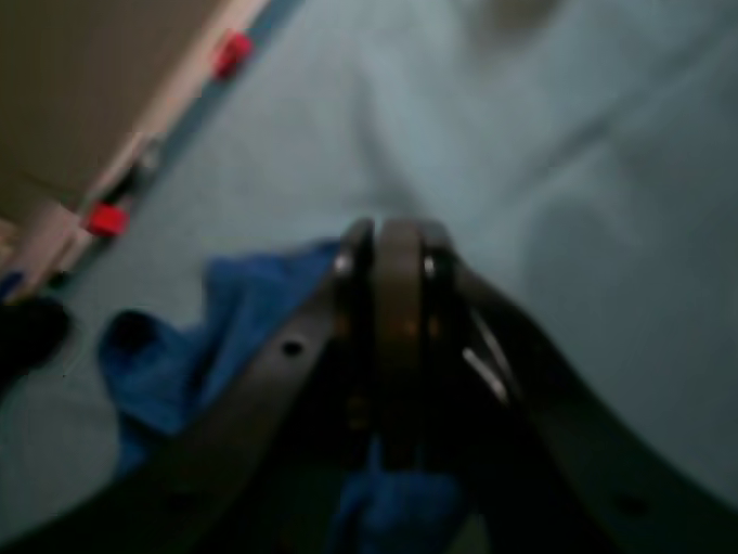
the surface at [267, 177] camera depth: 46.4 cm
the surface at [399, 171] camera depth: 34.7 cm
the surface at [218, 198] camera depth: 51.6 cm
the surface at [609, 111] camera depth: 25.4 cm
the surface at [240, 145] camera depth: 52.5 cm
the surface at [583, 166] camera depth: 25.4 cm
